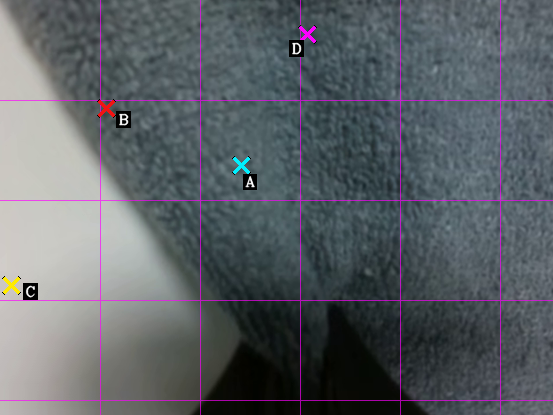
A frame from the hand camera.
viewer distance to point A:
4.0 inches
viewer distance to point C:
4.3 inches
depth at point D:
3.9 inches
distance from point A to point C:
2.1 inches
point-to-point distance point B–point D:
1.5 inches
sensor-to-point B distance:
3.8 inches
